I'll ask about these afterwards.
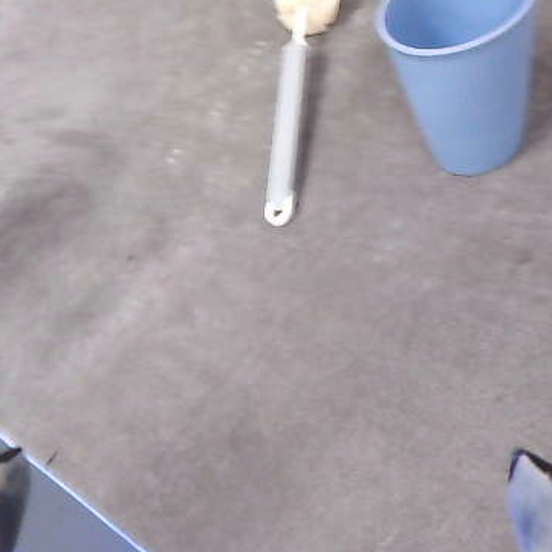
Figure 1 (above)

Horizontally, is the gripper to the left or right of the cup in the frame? Left
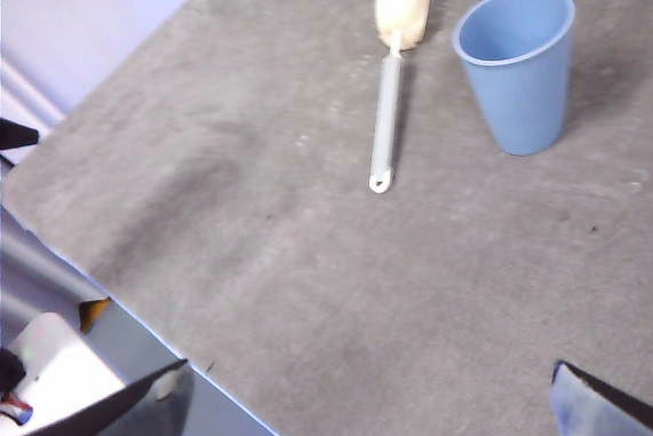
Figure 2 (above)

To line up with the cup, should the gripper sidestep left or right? Right
